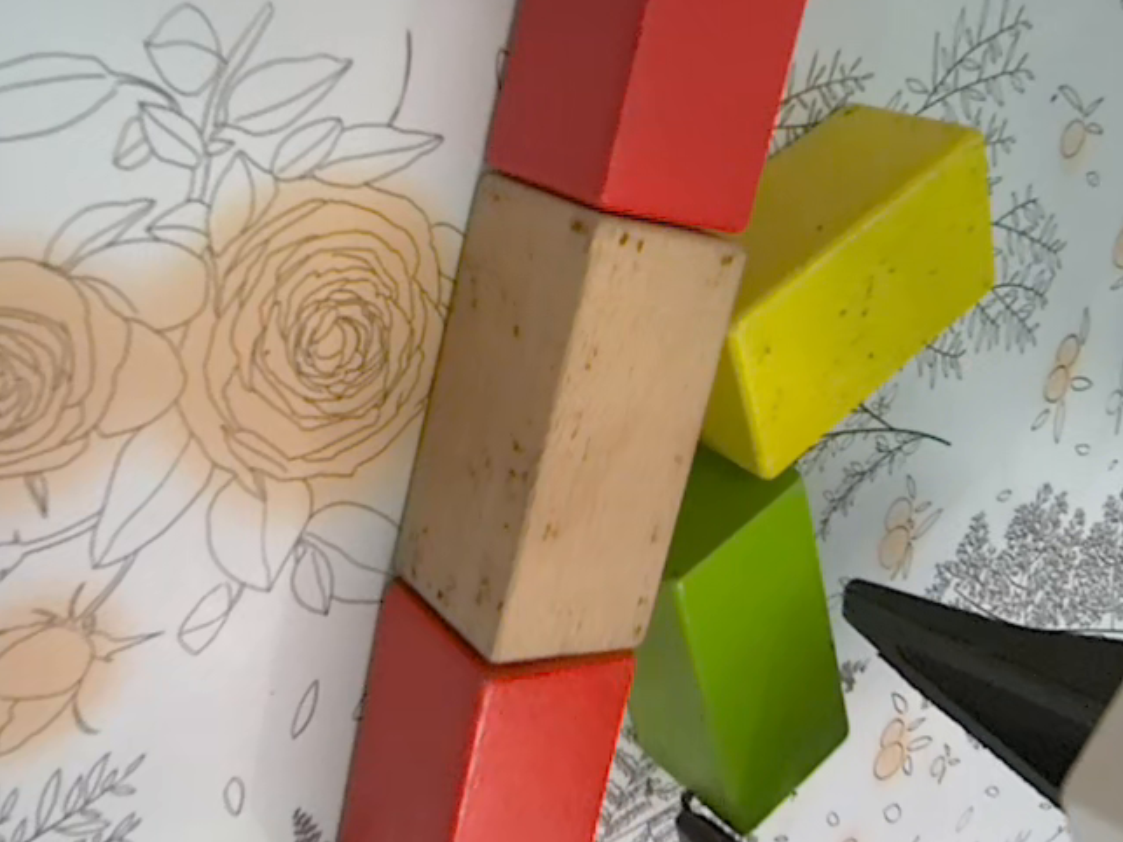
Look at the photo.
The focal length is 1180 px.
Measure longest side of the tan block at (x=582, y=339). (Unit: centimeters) End to end, the tan block at (x=582, y=339) spans about 5.9 cm.
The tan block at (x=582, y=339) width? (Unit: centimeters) The true width of the tan block at (x=582, y=339) is 3.8 cm.
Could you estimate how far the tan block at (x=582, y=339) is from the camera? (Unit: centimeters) The tan block at (x=582, y=339) has a depth from the camera of 15.3 cm.
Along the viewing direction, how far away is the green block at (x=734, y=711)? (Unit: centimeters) From where the picture was taken, the green block at (x=734, y=711) is about 19.6 cm away.
